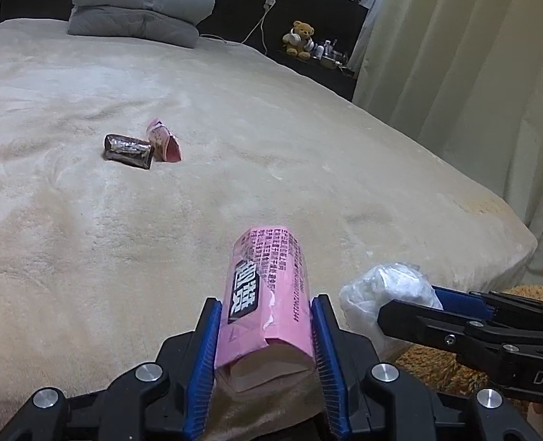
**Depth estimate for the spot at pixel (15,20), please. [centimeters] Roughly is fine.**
It's about 118 cm away.

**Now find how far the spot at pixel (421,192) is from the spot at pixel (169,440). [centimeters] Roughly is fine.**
Close to 62 cm.

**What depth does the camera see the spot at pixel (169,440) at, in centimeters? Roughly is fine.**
I'd say 6 cm.

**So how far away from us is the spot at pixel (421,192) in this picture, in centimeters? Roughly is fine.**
The depth is 60 cm.

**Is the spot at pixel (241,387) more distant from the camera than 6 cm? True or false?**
True

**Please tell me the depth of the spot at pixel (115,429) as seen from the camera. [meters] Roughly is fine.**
It's roughly 0.06 m from the lens.

